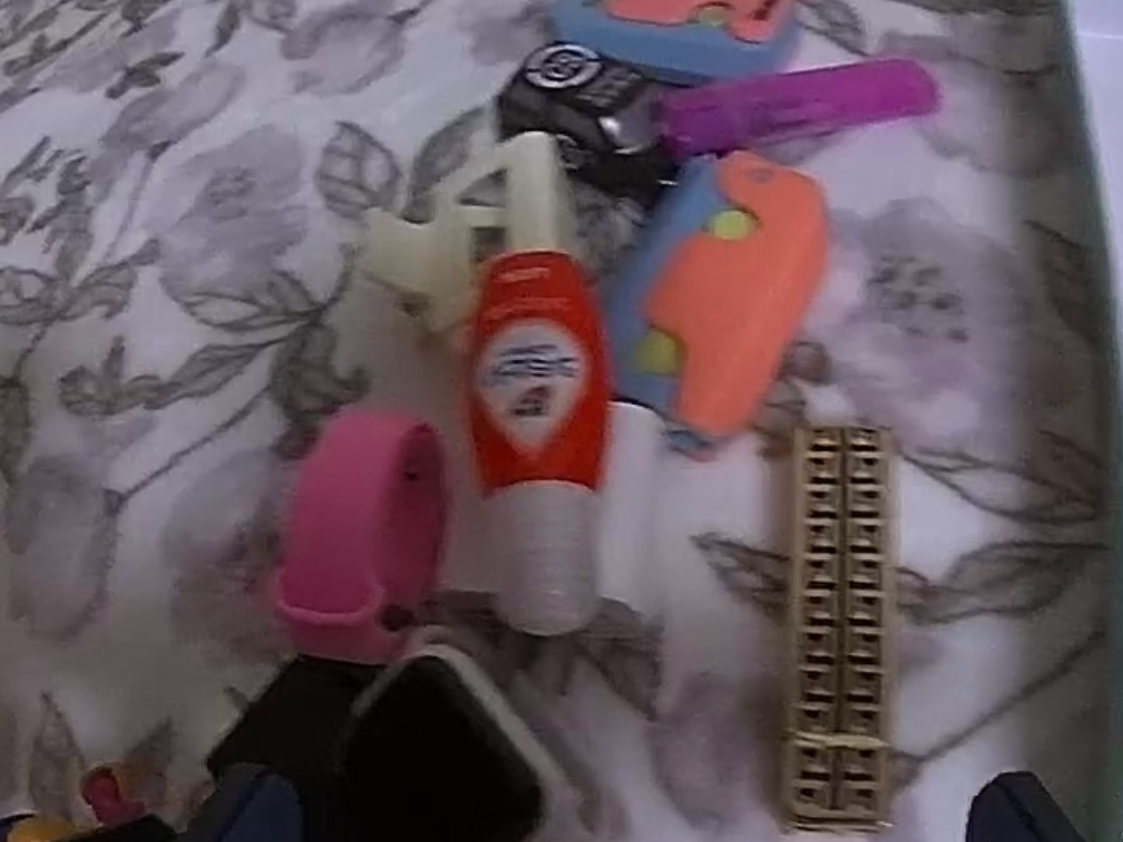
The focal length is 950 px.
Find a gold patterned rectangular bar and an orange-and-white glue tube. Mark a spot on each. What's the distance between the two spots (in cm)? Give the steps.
Gold patterned rectangular bar: at (838, 629), depth ≈ 17.8 cm
Orange-and-white glue tube: at (536, 414), depth ≈ 17.1 cm
Difference across the image ≈ 6.9 cm
Depth difference = 17.8 - 17.1 = 0.7 cm
Straight-line distance = √(difference across the image² + depth difference²) = √(6.9² + 0.7²) = 6.9 cm
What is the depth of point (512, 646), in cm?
20.3
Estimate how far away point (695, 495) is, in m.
0.210
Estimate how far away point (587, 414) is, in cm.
17.3
